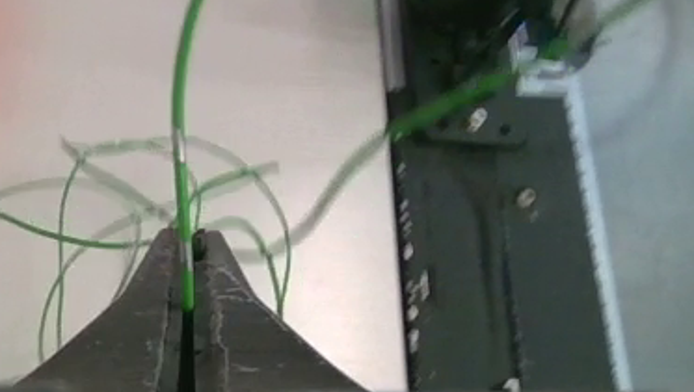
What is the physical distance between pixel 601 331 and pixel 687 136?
15.7 cm

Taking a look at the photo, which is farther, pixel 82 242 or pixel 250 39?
pixel 250 39

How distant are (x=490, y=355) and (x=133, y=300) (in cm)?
37.5

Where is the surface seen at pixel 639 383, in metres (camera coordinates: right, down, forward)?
(0.159, 0.104, 0.488)

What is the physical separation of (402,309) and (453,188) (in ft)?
0.26

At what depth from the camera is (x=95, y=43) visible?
423mm

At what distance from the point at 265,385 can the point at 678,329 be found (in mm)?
477

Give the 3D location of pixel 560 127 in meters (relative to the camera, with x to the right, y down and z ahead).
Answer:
(0.128, -0.043, 0.521)

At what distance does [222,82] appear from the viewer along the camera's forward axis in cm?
44.5

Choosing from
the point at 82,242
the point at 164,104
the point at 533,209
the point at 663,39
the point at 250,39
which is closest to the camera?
the point at 82,242

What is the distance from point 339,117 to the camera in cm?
46.9

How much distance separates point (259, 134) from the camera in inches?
17.54

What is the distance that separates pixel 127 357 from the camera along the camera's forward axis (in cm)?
8.5

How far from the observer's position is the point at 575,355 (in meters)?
0.47

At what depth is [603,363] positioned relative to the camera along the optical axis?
48.1 cm

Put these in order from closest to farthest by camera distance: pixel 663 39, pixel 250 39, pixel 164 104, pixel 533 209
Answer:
pixel 164 104
pixel 250 39
pixel 533 209
pixel 663 39

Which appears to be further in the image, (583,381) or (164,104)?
(583,381)

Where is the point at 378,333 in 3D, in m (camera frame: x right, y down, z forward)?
(0.015, 0.072, 0.438)

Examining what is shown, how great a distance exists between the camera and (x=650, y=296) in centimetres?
51.0

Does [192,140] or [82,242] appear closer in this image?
[82,242]

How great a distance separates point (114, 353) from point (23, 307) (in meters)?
0.32

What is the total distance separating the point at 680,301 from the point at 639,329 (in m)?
0.04

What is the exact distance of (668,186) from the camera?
542 millimetres
